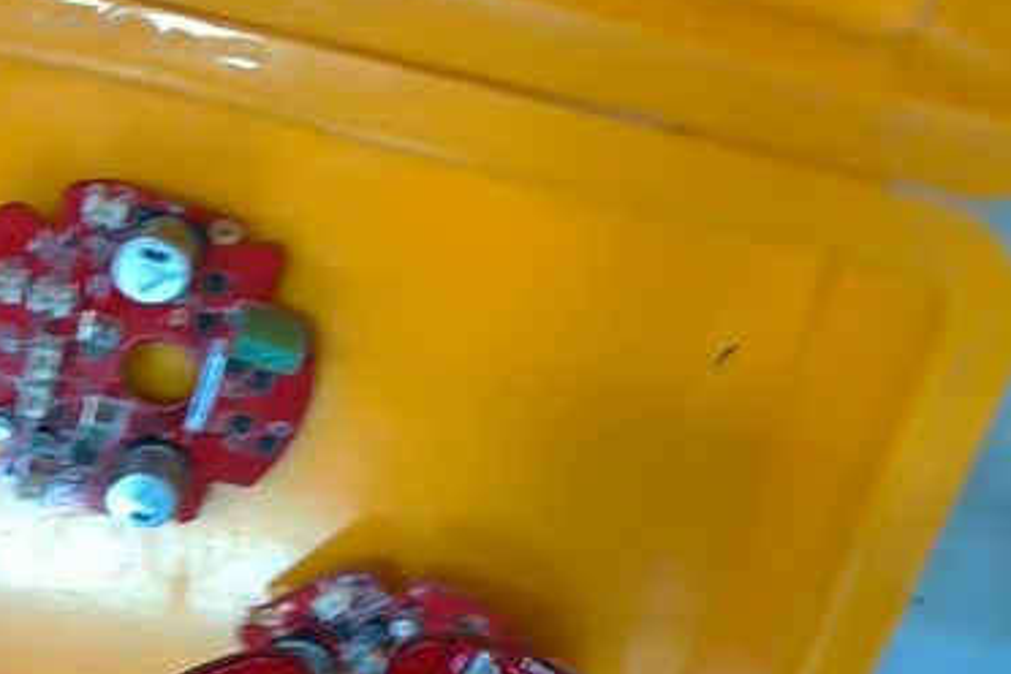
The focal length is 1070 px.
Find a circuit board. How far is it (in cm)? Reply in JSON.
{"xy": [55, 332], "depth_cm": 25.5}
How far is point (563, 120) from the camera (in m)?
0.187
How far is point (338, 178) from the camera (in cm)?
25.4
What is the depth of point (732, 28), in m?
0.220
